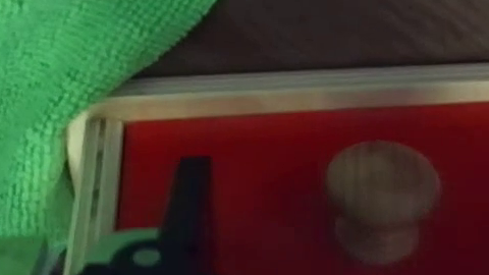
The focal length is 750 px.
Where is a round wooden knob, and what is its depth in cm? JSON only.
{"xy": [381, 183], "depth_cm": 16.0}
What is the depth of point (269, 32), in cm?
19.9
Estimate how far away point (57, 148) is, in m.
0.21
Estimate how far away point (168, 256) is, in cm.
11.8
